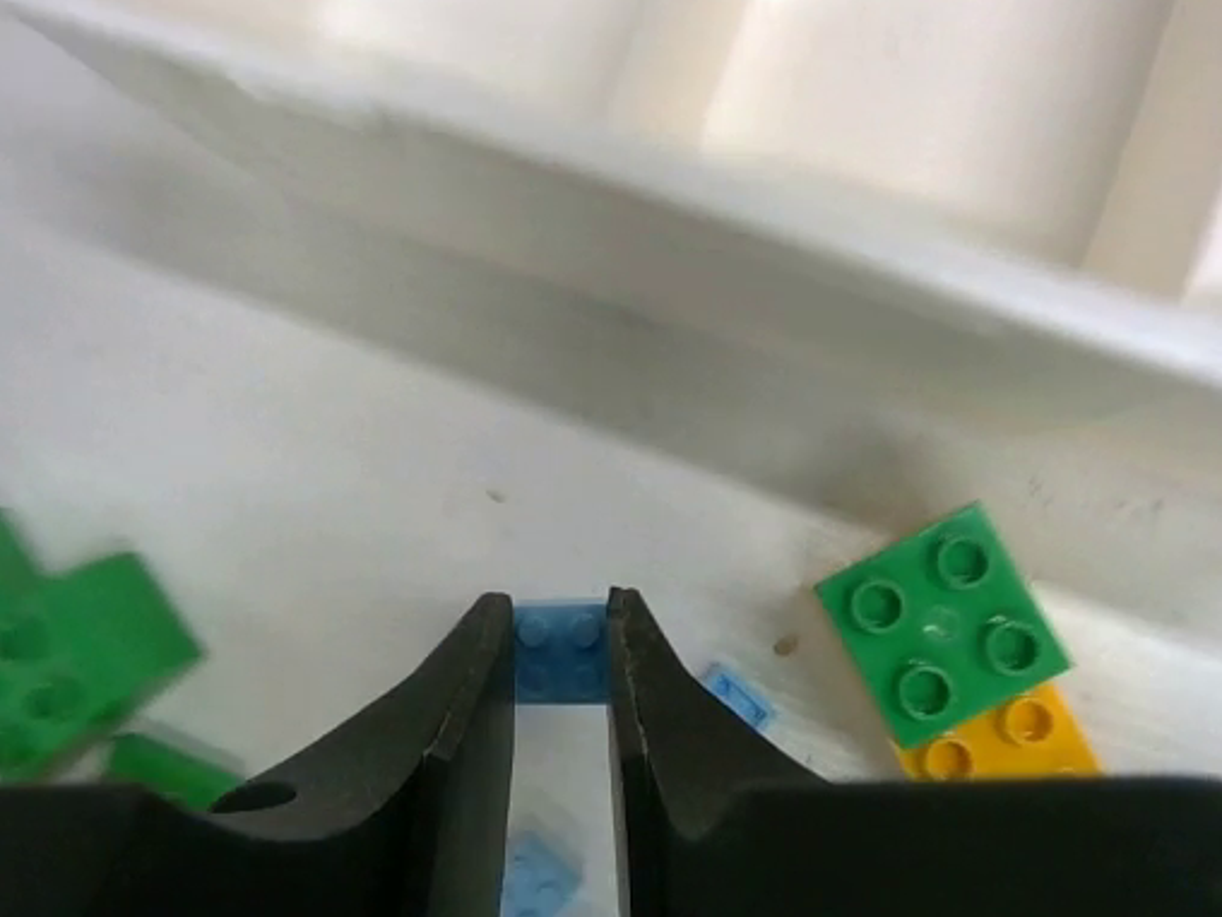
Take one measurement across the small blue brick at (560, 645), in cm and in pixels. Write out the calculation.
True size ≈ 1.6 cm
Edges: (560, 602), (560, 703)
Size in pixels = 703 - 602 = 101 px
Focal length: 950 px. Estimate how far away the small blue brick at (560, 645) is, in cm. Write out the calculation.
Distance = focal length × true size / size in pixels = 950 × 1.6 / 101 = 15.0 cm
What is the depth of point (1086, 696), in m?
0.189
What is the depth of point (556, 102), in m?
0.215
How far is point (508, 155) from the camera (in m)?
0.121
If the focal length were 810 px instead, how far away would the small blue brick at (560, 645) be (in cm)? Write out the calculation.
Distance = focal length × true size / size in pixels = 810 × 1.6 / 101 = 12.8 cm
